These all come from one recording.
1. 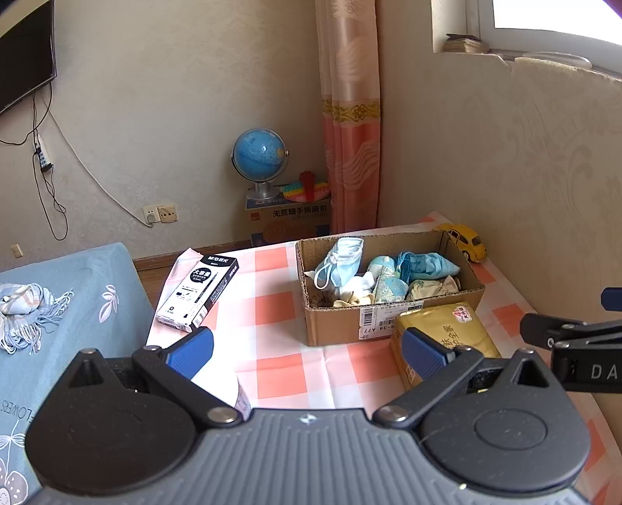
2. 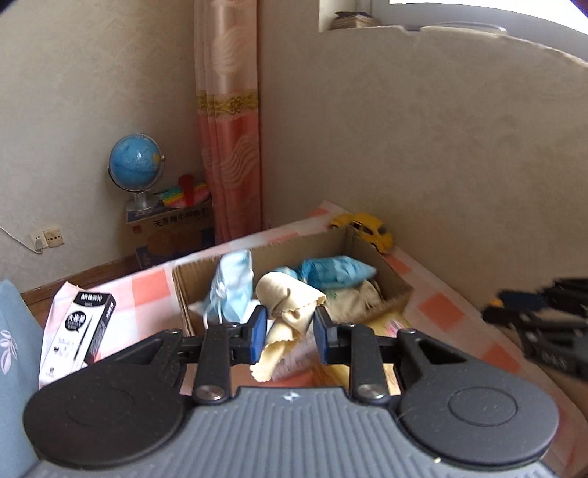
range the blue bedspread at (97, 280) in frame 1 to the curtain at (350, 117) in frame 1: 85.6 centimetres.
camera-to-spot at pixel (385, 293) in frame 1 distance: 34.6 centimetres.
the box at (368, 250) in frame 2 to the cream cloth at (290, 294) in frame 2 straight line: 21.3 centimetres.
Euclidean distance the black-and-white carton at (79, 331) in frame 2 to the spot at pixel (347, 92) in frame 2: 56.5 centimetres.
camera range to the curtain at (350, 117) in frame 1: 77.4 centimetres.
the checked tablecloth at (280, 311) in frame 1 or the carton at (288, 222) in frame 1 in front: The checked tablecloth.
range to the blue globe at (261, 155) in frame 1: 101.2 centimetres.
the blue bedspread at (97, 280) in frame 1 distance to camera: 63.7 centimetres.
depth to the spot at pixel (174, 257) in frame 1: 139.7 centimetres.
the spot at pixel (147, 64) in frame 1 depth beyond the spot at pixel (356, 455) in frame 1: 80.3 centimetres.
